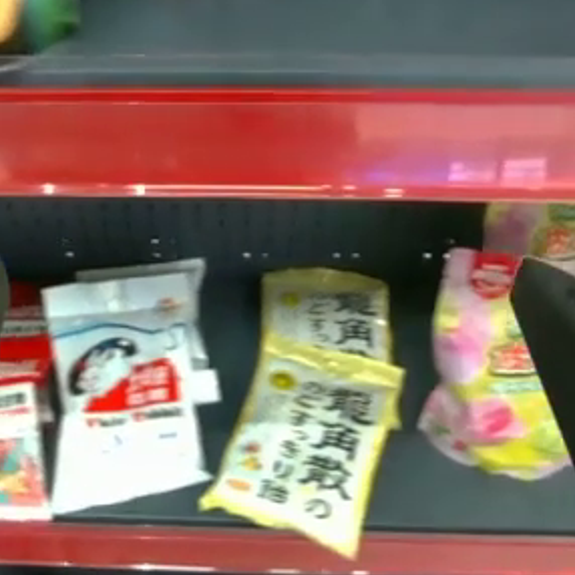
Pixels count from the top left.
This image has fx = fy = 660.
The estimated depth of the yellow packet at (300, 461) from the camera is 57.9 cm.
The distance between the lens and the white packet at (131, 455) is 58.5 cm.
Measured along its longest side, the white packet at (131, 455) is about 21.3 cm.
